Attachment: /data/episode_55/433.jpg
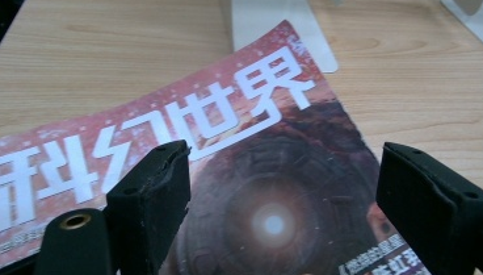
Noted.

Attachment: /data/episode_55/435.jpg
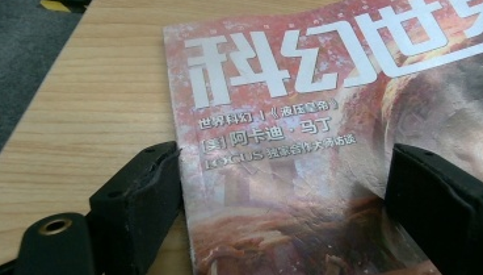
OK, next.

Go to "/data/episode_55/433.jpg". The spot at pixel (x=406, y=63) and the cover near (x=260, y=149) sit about 17 cm from each other.
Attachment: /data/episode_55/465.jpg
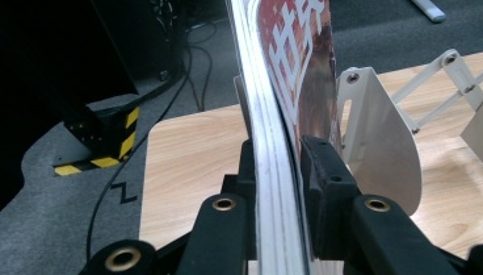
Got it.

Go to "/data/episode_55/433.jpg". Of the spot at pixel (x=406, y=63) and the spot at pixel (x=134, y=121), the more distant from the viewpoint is the spot at pixel (x=406, y=63).
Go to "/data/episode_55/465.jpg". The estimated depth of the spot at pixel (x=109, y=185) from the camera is 115 cm.
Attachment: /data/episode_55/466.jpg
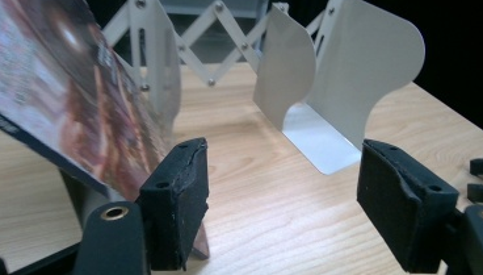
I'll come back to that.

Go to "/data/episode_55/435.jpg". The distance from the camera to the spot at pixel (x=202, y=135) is 10 cm.
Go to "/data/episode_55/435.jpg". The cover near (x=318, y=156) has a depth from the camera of 10 cm.
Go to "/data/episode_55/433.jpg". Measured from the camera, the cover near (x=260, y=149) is 16 cm away.
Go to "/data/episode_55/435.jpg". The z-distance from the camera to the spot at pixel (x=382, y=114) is 11 cm.
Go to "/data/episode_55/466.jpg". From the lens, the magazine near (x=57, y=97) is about 14 cm away.
